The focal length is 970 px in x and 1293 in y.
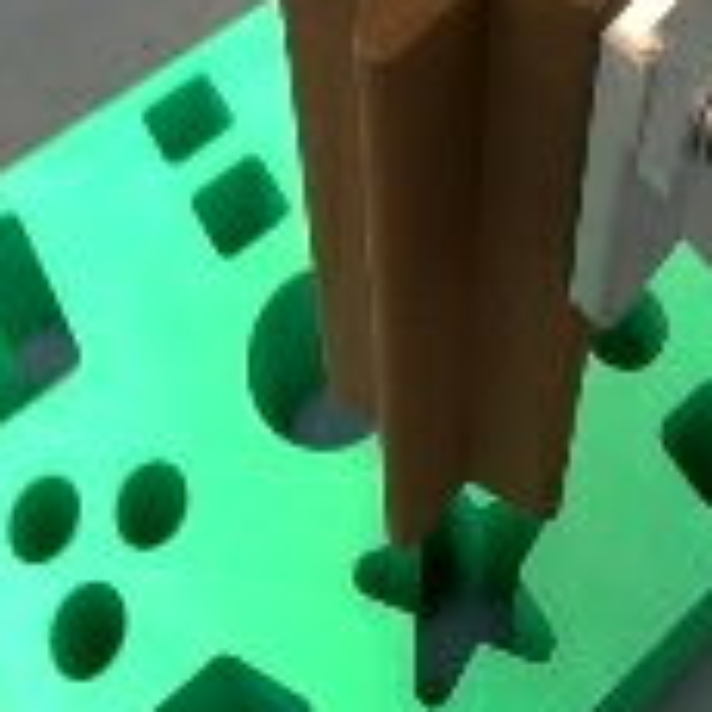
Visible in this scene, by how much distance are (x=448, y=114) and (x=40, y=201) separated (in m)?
0.248

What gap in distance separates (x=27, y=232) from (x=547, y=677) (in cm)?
20.6

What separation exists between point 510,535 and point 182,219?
137mm

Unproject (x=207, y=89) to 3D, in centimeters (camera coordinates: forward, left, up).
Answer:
(36.6, 5.5, 7.5)

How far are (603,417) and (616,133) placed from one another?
178 millimetres

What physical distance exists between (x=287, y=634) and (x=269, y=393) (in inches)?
3.20

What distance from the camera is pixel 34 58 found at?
0.452 metres

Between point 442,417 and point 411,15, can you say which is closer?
point 411,15

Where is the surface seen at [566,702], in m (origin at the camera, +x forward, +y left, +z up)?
(0.250, -0.055, -0.068)

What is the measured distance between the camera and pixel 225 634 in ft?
0.879

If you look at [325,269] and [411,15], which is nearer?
[411,15]

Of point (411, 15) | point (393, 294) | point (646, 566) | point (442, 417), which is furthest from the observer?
point (646, 566)

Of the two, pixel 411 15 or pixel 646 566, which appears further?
pixel 646 566

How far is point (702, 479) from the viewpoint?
0.318 m

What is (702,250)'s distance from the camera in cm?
36.6

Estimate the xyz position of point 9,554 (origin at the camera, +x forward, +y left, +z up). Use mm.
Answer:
(285, 99, -43)

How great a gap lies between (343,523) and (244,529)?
28 millimetres

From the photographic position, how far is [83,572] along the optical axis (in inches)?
11.03

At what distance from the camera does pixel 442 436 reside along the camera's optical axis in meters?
0.179

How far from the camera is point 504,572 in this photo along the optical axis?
30.6 cm

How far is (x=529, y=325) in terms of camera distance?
156 millimetres

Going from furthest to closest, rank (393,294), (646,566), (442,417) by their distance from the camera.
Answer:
(646,566) > (442,417) > (393,294)

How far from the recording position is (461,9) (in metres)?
0.118
